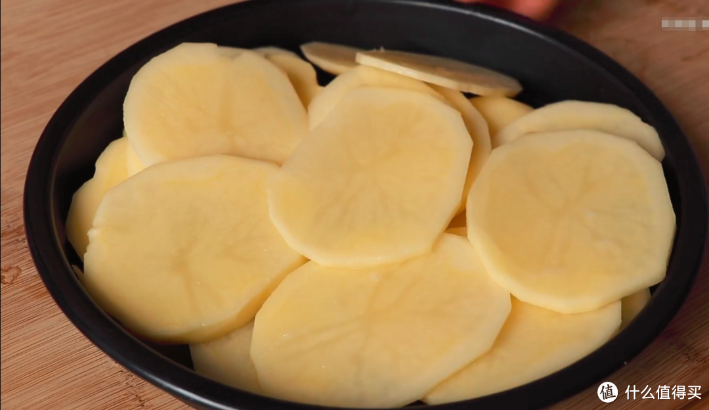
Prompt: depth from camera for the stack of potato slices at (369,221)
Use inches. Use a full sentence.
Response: The stack of potato slices at (369,221) is at a depth of 12.0 in.

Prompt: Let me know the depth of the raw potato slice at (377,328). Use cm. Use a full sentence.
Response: The estimated depth of the raw potato slice at (377,328) from the camera is 28.7 cm.

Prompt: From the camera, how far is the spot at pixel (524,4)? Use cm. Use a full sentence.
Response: The distance between the lens and the spot at pixel (524,4) is 40.1 cm.

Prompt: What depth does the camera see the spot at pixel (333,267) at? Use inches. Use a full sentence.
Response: From the lens, the spot at pixel (333,267) is about 11.8 in away.

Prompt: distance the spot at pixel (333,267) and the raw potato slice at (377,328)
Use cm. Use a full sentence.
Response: The vector from the spot at pixel (333,267) to the raw potato slice at (377,328) has a length of 2.5 cm.

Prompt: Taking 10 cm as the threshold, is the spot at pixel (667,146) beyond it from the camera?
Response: Yep.

